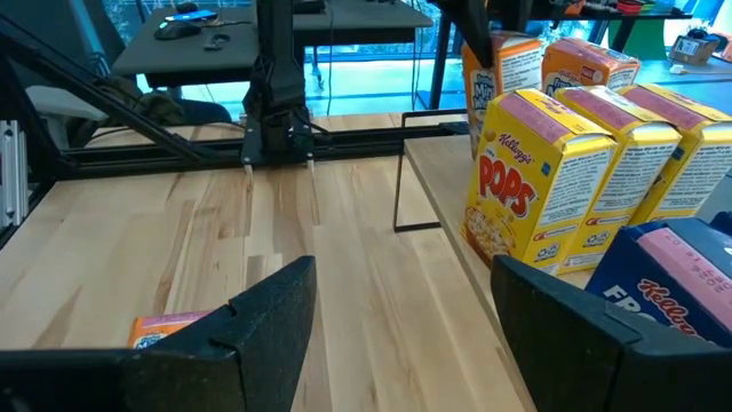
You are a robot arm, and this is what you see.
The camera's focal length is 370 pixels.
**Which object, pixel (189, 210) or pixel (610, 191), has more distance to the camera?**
Pixel (189, 210)

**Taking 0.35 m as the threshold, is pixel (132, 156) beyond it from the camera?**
Yes

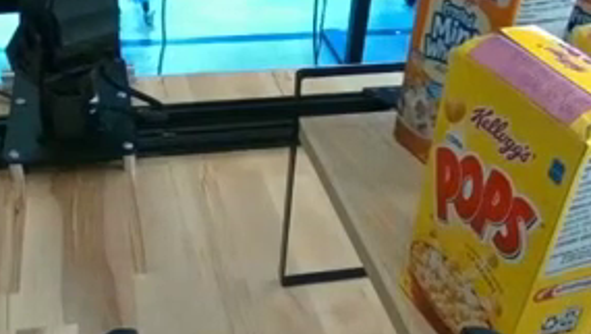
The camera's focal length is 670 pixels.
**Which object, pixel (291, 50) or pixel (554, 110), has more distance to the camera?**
Pixel (291, 50)

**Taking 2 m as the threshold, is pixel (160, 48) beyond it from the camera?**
Yes

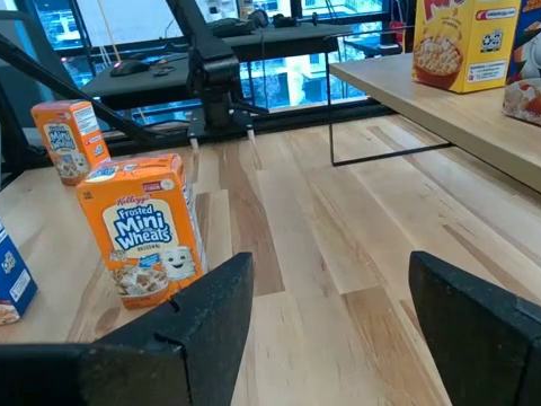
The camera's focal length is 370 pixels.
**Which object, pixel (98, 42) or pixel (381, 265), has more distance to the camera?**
Pixel (98, 42)

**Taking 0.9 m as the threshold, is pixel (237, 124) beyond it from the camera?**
No

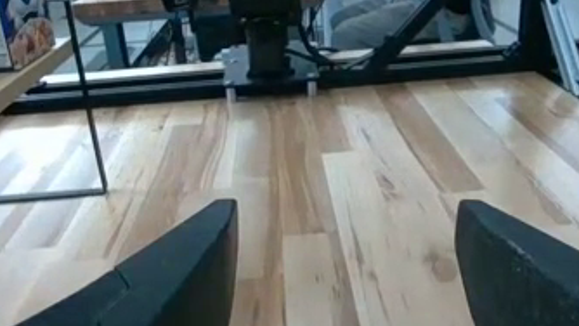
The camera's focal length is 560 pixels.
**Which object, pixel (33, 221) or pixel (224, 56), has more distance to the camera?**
Pixel (224, 56)

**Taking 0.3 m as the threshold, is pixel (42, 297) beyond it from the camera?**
Yes

